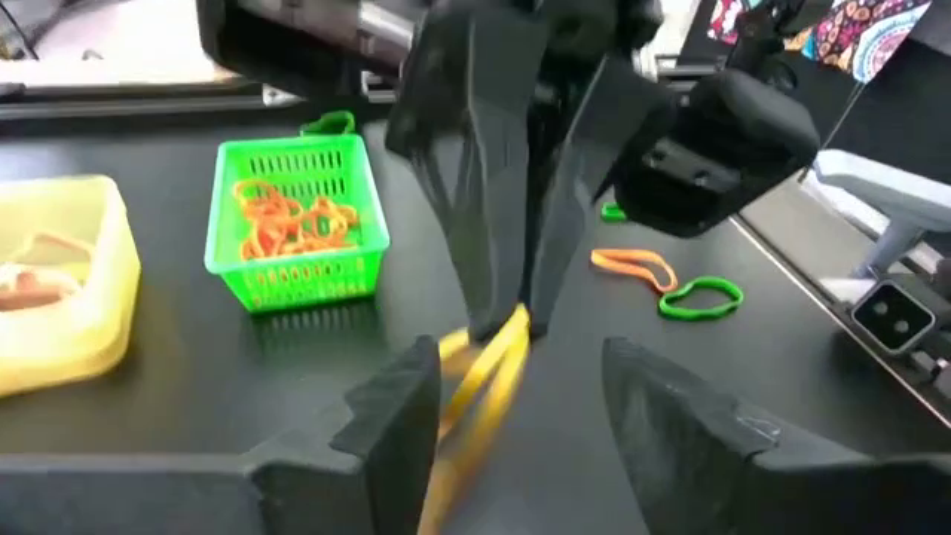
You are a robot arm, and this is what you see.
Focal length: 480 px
- Measured only along the gripper's pointing direction, how far away from the fingertips is the yellow basket at (x=64, y=339)?
- roughly 14 cm
- Measured only along the gripper's pointing direction, how far away from the fingertips is the green basket at (x=315, y=165)?
- roughly 33 cm
- In order to align with the yellow basket at (x=64, y=339), should the arm translate left or right?
- left
- For the next grasp on the green basket at (x=315, y=165), shift left or shift right?
- left
